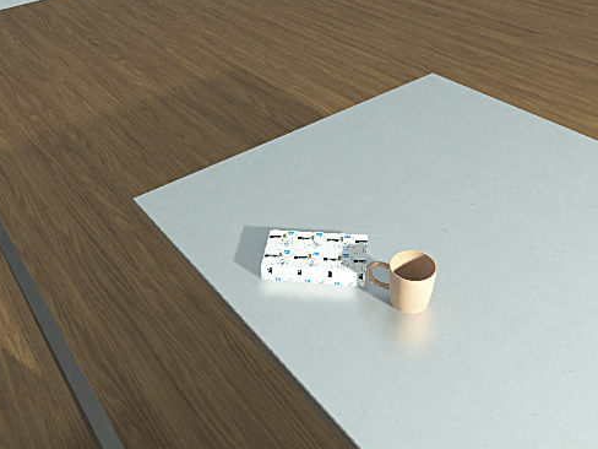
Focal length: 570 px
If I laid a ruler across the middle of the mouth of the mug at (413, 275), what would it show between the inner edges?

7.3 cm

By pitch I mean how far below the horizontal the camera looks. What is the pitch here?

39°

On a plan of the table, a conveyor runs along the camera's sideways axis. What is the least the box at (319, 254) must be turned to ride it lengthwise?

7°

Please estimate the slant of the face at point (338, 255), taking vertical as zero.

90°

